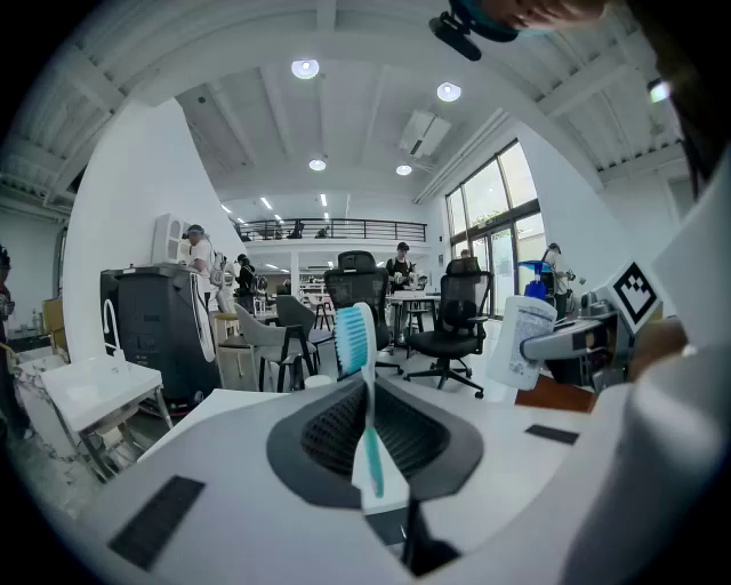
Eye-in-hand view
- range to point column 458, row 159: 3.70 m
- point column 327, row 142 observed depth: 4.18 m
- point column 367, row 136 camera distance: 3.96 m
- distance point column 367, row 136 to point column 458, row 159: 2.67 m
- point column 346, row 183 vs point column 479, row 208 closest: point column 479, row 208
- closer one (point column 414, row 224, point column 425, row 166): point column 425, row 166
